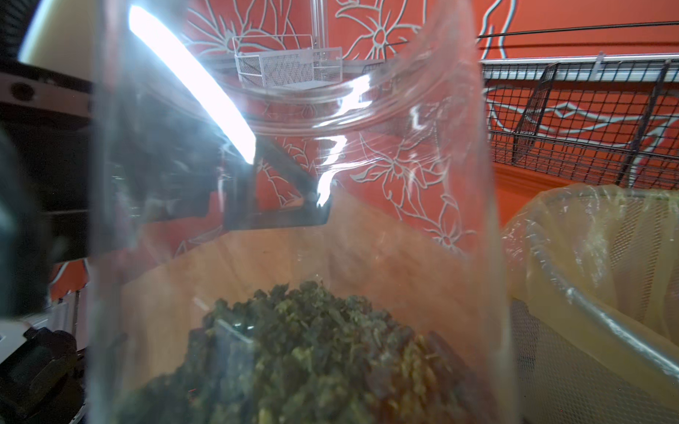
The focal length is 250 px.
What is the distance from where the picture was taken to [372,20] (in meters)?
0.626

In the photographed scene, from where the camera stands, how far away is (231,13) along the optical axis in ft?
1.916

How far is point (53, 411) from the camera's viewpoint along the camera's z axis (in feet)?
1.114

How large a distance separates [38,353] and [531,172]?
0.837 m

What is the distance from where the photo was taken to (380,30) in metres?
0.620

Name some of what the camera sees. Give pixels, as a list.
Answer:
- tall clear jar (288, 180)
- tea leaves (307, 356)
- yellowish liner (594, 294)

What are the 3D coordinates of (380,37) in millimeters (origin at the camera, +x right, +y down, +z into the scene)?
(103, -419, 628)

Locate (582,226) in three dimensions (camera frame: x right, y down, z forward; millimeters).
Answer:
(270, 15, 290)

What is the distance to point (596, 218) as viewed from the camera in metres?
0.292

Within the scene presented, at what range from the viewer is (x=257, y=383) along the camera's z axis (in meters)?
0.066

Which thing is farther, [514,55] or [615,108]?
[514,55]

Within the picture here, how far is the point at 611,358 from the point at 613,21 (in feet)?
1.446

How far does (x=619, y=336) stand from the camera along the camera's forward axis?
15.9 cm

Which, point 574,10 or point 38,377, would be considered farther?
point 574,10

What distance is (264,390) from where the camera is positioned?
0.216 feet

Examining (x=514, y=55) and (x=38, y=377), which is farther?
(x=514, y=55)

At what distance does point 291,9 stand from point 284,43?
0.088 m

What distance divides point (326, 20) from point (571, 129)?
672 mm
